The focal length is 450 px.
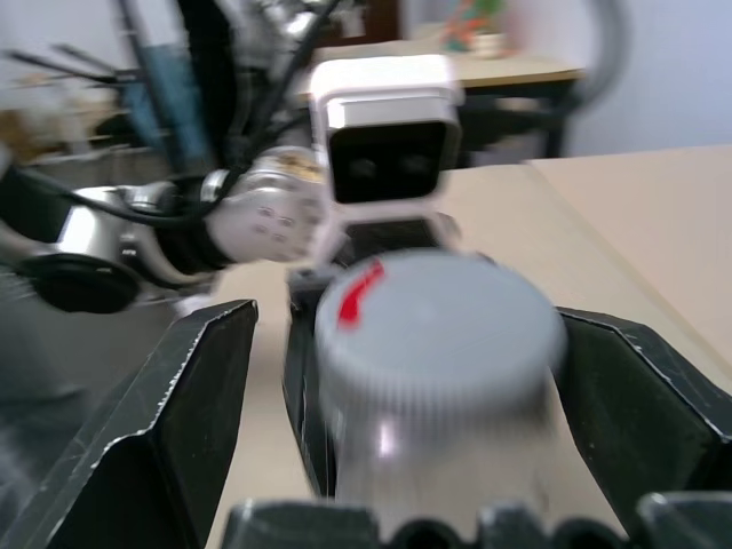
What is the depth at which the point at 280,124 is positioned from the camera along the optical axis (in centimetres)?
21.2

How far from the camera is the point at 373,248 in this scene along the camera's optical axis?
0.163 metres

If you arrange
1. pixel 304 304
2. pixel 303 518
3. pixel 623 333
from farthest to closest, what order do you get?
pixel 304 304 > pixel 623 333 > pixel 303 518

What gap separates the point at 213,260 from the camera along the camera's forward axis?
0.267 meters

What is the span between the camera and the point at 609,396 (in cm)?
7.5

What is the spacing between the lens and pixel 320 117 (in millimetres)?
142

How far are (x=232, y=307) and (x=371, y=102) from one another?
3.30 inches

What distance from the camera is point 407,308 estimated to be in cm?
9.2

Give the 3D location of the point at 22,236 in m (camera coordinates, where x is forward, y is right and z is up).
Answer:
(0.261, -0.193, 0.022)

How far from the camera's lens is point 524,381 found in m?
0.080

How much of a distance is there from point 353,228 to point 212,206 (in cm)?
10.7

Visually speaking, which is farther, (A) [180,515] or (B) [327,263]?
(B) [327,263]

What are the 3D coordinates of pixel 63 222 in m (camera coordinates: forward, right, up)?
(0.261, -0.169, 0.030)

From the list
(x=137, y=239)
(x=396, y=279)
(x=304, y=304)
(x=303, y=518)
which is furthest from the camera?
(x=137, y=239)

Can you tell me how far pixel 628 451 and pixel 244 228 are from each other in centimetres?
21.3

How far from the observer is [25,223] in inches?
10.24

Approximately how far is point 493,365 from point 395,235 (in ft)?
0.304

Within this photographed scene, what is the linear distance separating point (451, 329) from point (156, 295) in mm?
248

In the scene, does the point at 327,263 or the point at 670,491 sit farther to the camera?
the point at 327,263

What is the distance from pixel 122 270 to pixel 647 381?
0.264 metres

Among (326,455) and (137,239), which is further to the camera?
(137,239)

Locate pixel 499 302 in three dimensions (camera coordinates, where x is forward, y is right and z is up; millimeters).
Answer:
(94, 30, -6)

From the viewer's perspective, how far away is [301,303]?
14.8 cm
